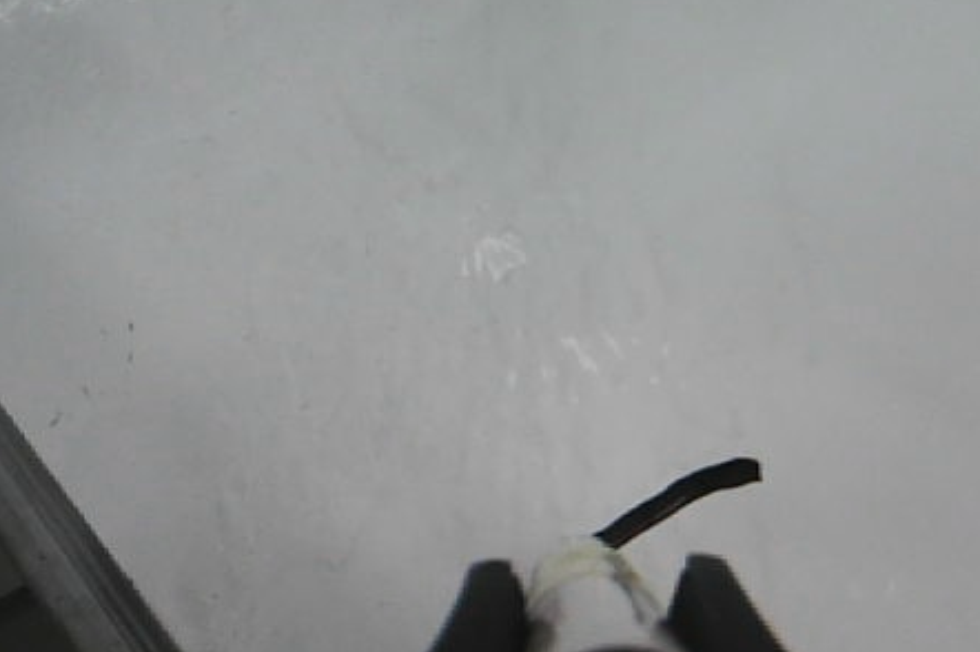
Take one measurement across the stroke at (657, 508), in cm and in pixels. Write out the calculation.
Physical size ≈ 3.3 cm
Edge pixels: (595, 538), (760, 461)
Apparent size = √((760 - 595)² + (538 - 461)²) = 182 px
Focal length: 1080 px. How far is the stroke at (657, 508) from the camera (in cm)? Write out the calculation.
Distance = focal length · physical size / apparent size = 1080 · 3.3 / 182 = 19.6 cm
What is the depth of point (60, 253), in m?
0.28
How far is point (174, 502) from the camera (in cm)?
24.3
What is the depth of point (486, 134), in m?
0.22
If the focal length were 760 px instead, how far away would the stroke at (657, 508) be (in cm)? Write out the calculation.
Distance = focal length · physical size / apparent size = 760 · 3.3 / 182 = 13.8 cm
